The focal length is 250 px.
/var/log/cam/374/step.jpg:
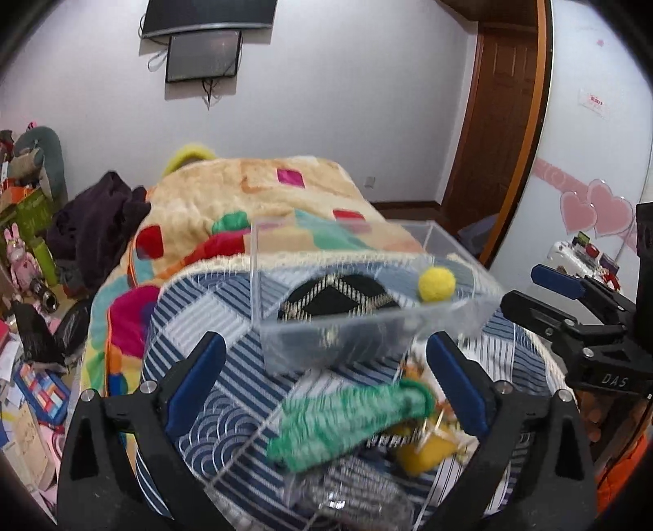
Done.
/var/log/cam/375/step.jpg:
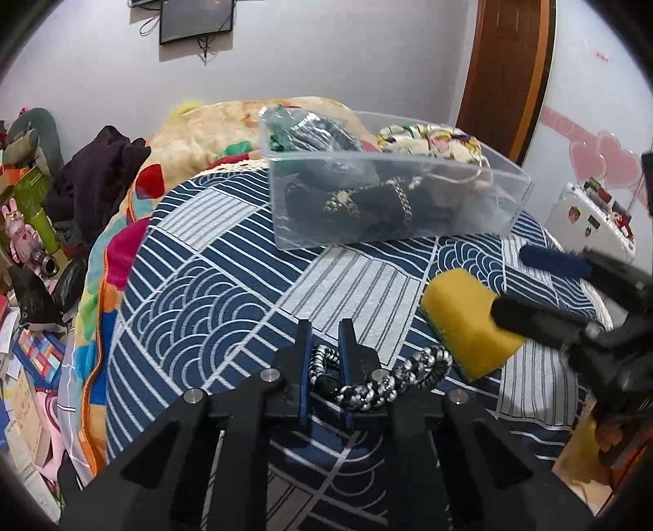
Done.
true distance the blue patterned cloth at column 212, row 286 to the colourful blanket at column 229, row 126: 59.0 cm
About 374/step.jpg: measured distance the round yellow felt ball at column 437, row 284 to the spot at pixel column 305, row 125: 145.7 cm
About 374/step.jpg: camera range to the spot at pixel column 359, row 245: 37.5 cm
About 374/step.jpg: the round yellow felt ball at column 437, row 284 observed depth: 28.4 cm
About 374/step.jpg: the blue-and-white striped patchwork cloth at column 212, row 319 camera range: 23.9 cm
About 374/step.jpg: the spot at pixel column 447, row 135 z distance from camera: 188.6 cm
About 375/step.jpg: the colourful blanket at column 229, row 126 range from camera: 56.0 cm
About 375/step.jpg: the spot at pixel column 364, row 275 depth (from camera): 16.8 cm
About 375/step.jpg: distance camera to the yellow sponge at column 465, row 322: 11.3 cm
